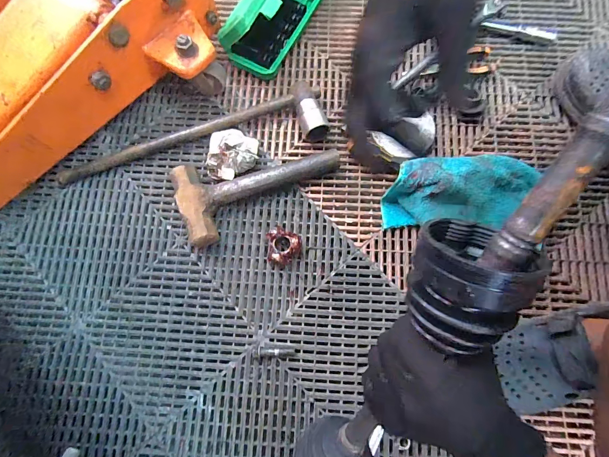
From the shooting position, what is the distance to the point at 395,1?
0.683ft

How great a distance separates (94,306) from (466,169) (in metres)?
0.611

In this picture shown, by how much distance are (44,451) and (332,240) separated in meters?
0.508

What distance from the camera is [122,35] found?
0.454 m

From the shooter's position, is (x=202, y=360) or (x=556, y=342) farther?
(x=202, y=360)

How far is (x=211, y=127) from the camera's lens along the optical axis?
53.1 cm

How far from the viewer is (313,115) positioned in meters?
0.518

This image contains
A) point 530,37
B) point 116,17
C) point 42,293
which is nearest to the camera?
point 116,17

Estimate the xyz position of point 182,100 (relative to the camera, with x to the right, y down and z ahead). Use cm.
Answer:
(-21.8, -22.7, 57.5)

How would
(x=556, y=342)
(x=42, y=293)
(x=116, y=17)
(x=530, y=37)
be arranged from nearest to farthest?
(x=556, y=342) < (x=116, y=17) < (x=42, y=293) < (x=530, y=37)

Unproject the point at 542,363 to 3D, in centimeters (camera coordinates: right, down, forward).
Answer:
(29.3, 16.7, 40.5)

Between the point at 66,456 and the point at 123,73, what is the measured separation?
1.683 feet

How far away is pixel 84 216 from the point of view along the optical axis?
524 mm

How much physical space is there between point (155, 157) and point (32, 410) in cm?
42.1

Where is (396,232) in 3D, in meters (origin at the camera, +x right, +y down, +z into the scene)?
(0.143, 0.007, 0.513)

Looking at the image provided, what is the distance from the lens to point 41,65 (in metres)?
0.436

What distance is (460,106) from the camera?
0.554 metres

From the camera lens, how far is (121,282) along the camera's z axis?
0.500 metres

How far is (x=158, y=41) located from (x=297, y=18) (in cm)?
23.9

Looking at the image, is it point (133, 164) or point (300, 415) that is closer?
point (300, 415)

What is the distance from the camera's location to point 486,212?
1.695 feet

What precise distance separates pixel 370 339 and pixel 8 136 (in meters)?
0.582
